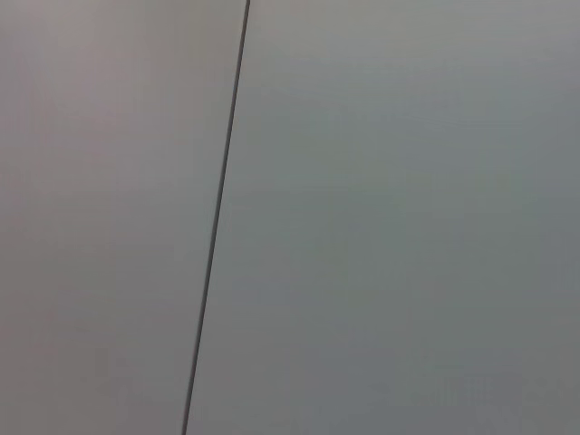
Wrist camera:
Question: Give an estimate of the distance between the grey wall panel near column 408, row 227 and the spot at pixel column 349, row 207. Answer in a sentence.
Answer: From the grey wall panel near column 408, row 227 to the spot at pixel column 349, row 207 it is 5.1 cm.

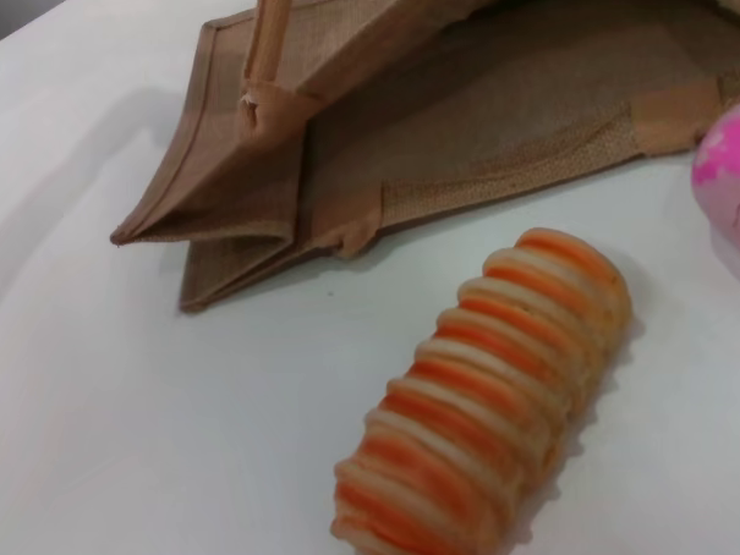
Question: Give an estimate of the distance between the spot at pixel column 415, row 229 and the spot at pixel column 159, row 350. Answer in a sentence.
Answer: From the spot at pixel column 415, row 229 to the spot at pixel column 159, row 350 it is 13.9 cm.

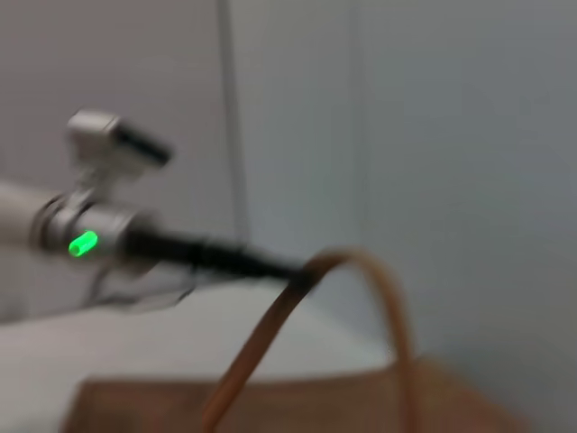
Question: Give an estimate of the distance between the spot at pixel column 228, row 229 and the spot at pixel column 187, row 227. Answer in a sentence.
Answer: From the spot at pixel column 228, row 229 to the spot at pixel column 187, row 227 it is 7.6 cm.

